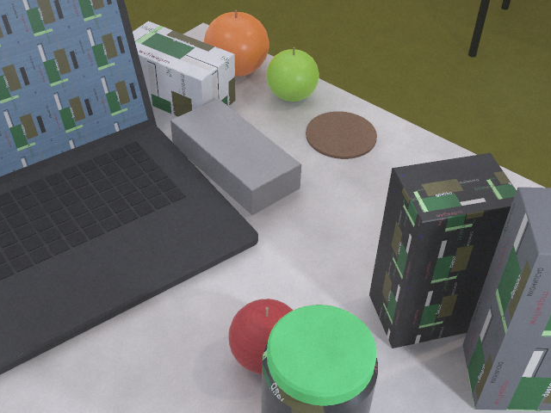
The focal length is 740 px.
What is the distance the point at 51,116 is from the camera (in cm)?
81.1

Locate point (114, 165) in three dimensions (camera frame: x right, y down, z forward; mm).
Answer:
(-180, -46, 831)

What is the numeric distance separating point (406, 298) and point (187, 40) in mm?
456

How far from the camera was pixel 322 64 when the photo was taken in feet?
8.144

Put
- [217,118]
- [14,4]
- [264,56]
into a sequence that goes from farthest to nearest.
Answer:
[264,56], [217,118], [14,4]

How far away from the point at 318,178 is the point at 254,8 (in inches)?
79.36

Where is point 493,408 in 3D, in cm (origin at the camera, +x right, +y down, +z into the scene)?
(18.9, 17.5, 63.4)

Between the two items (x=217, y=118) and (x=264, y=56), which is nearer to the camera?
(x=217, y=118)

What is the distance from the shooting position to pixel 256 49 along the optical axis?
36.86 inches

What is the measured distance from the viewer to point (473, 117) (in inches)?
90.39

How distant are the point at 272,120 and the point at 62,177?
26.1 cm

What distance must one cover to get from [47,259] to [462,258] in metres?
0.398

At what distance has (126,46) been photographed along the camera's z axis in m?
0.832

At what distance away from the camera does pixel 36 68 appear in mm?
784

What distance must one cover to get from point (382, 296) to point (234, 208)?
0.196m

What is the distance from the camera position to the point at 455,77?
2.450 m

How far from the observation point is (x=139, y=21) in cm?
263.8

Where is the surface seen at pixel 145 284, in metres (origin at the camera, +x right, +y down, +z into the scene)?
(-0.124, 0.075, 0.713)

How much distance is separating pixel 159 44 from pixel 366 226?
34.3 centimetres

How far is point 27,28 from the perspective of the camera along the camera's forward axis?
76.5 centimetres

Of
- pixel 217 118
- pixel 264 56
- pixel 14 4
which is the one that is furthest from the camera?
pixel 264 56

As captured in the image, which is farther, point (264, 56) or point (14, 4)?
point (264, 56)
